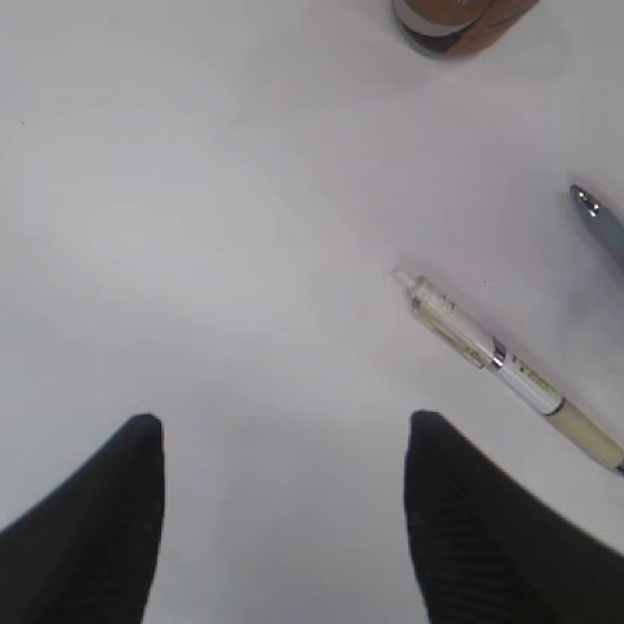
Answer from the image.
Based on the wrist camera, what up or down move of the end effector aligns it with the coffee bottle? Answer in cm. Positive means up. 7.9
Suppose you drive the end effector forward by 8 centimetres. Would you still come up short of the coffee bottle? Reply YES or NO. YES
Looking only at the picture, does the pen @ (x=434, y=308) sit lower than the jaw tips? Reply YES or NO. NO
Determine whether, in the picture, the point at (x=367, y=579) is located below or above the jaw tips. below
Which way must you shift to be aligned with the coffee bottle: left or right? right
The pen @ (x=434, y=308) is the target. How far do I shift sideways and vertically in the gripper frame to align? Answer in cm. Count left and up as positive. [-6.7, -3.5]
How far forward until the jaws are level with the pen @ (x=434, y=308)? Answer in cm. 15.9
